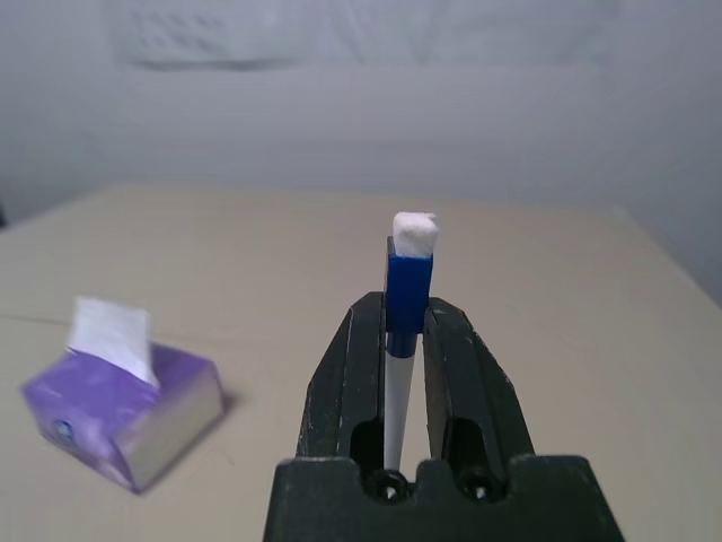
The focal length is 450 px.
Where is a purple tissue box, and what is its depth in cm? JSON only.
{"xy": [126, 428], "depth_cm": 31.3}
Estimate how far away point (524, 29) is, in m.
1.082
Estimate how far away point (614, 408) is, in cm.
41.4
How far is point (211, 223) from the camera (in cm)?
84.2
